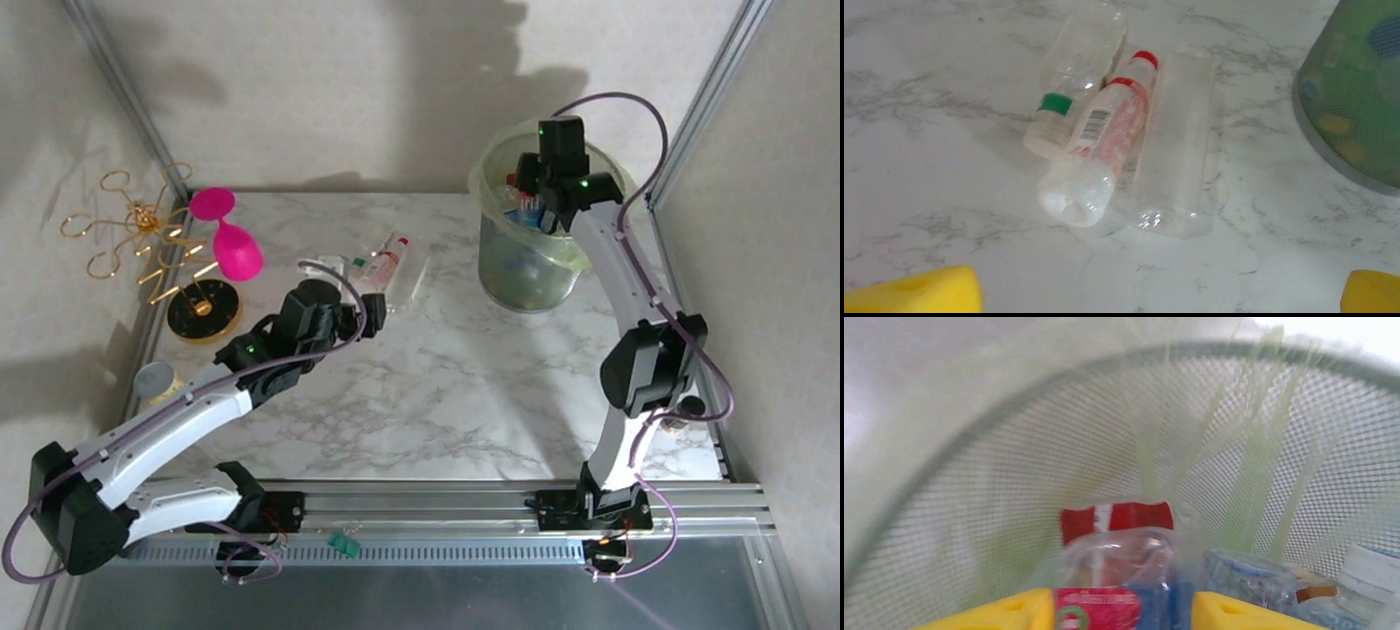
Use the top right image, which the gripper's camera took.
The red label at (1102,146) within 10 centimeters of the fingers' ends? No
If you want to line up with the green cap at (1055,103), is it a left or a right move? Left
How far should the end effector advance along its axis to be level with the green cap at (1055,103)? 25.2 centimeters
